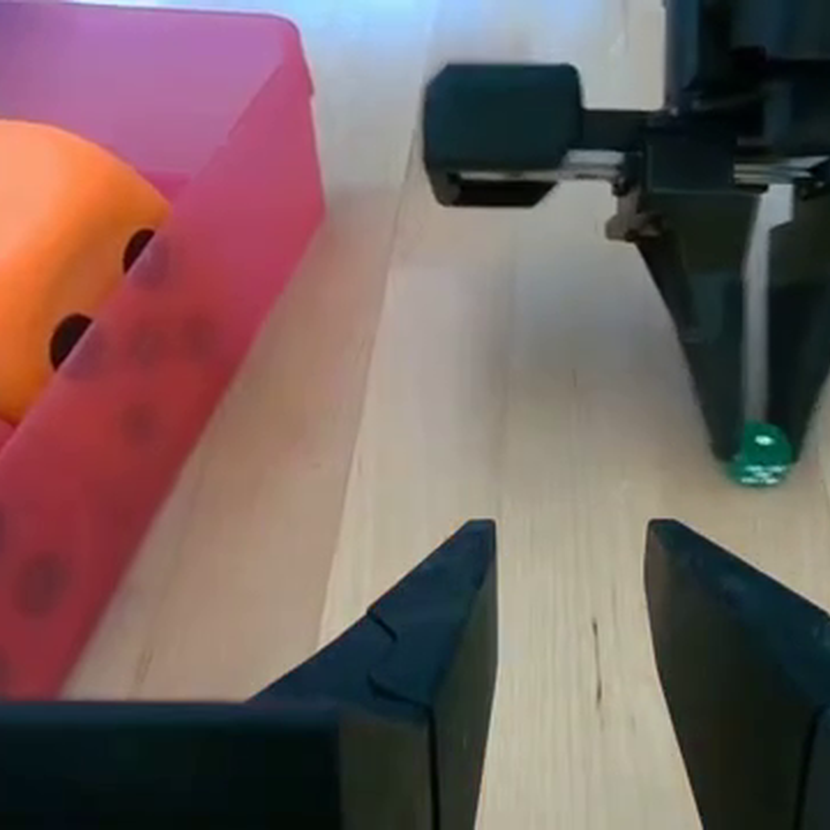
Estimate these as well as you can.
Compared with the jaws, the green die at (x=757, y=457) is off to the right.
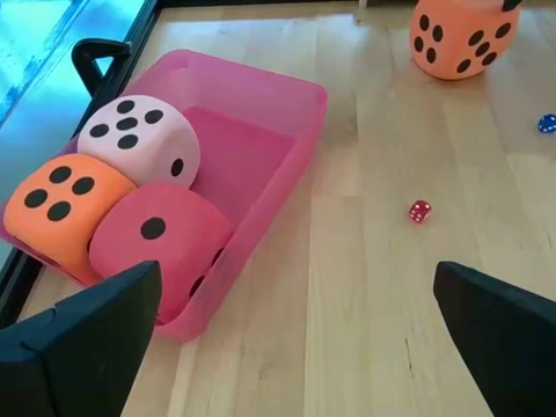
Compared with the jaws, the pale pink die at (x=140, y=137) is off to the left.
